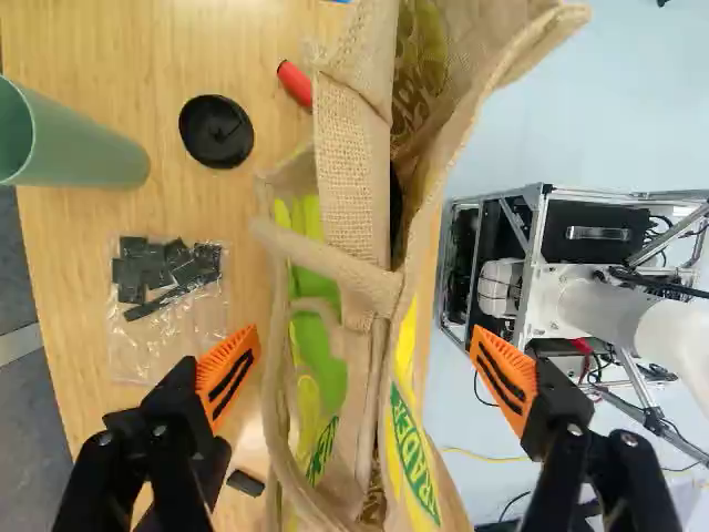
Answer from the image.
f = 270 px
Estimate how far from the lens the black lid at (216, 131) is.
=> 34.3 centimetres.
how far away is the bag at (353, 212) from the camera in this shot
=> 11.7 centimetres.
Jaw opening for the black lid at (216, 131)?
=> 9.0 centimetres.
